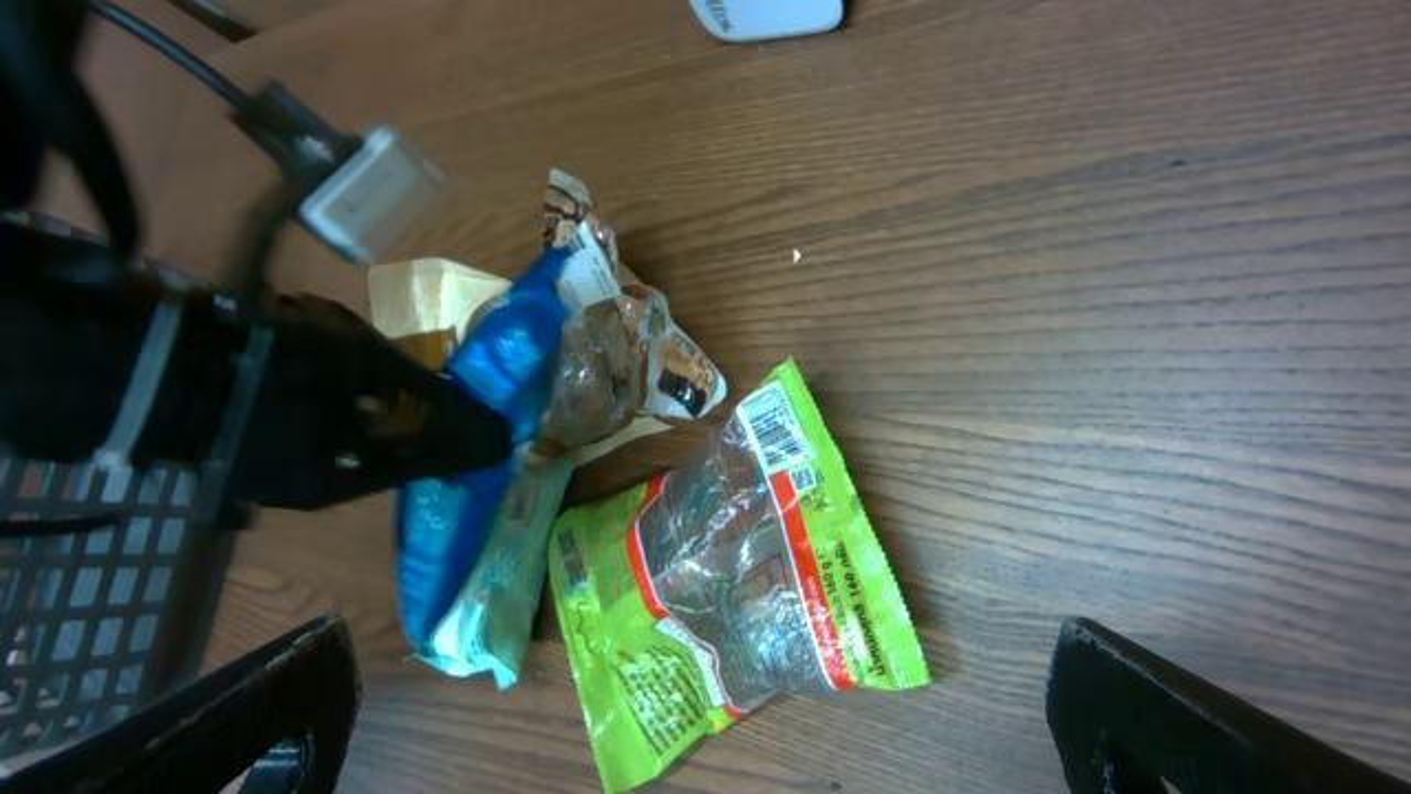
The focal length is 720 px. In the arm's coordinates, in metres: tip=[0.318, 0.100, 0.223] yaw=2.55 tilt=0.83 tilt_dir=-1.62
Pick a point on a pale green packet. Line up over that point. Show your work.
Pale green packet: at (728, 596)
Spot straight below the gripper: (980, 605)
Gap right in the image ≈ -0.097 m
Gap up in the image ≈ 0.002 m
Image right, in the arm's axes = (cos(yaw), sin(yaw)) = (cos(2.55), sin(2.55)) = (-0.830, 0.558)
Image up, in the arm's axes = (-sin(yaw), cos(yaw)) = (-0.558, -0.830)
Move = gap right * image right + gap up * image up = -0.097 * (-0.830, 0.558) + 0.002 * (-0.558, -0.830) = (0.079, -0.056) m
Target = tip + move = (0.318, 0.100) + (0.079, -0.056) = (0.397, 0.044) m
Length of the move = sqrt(0.079^2 + (-0.056)^2) = 0.097 m
Lined up before the move (within 0.02 m)? 0.097 >= 0.02, so no
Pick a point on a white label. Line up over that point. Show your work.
White label: at (766, 411)
Spot straight below the gripper: (980, 605)
Gap right in the image ≈ -0.081 m
Gap up in the image ≈ 0.084 m
Image right, in the arm's axes = (cos(yaw), sin(yaw)) = (cos(2.55), sin(2.55)) = (-0.830, 0.558)
Image up, in the arm's axes = (-sin(yaw), cos(yaw)) = (-0.558, -0.830)
Move = gap right * image right + gap up * image up = -0.081 * (-0.830, 0.558) + 0.084 * (-0.558, -0.830) = (0.020, -0.115) m
Target = tip + move = (0.318, 0.100) + (0.020, -0.115) = (0.338, -0.015) m
Length of the move = sqrt(0.020^2 + (-0.115)^2) = 0.117 m
Lined up before the move (within 0.02 m)? 0.117 >= 0.02, so no
